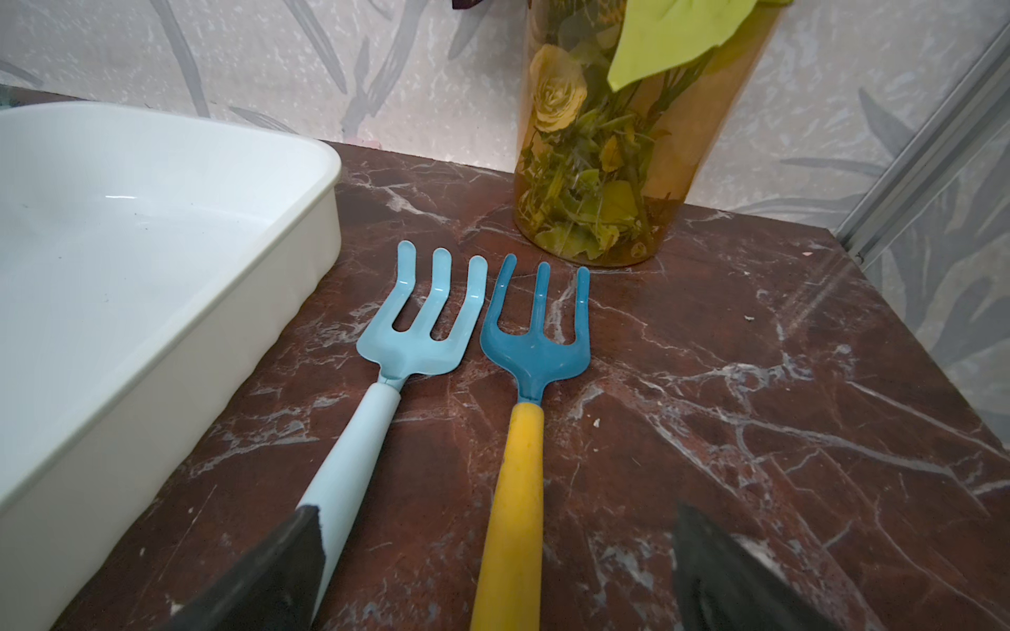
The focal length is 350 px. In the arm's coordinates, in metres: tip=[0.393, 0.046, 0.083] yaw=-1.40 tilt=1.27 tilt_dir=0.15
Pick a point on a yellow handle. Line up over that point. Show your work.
Yellow handle: at (506, 603)
Where the gripper would land: (484, 577)
Gap right in the picture: about 0.008 m
Gap up in the picture: about -0.008 m
Picture right, in the arm's axes = (cos(yaw), sin(yaw)) = (cos(-1.40), sin(-1.40)) = (0.170, -0.985)
Picture up, in the arm's axes = (-sin(yaw), cos(yaw)) = (0.985, 0.170)
Move = gap right * picture right + gap up * picture up = 0.008 * (0.170, -0.985) + (-0.008) * (0.985, 0.170) = (-0.007, -0.009) m
Target = tip + move = (0.393, 0.046) + (-0.007, -0.009) = (0.386, 0.037) m
Distance to move = sqrt((-0.007)^2 + (-0.009)^2) = 0.011 m
Lined up to begin with (within 0.02 m)? 0.011 < 0.02, so yes
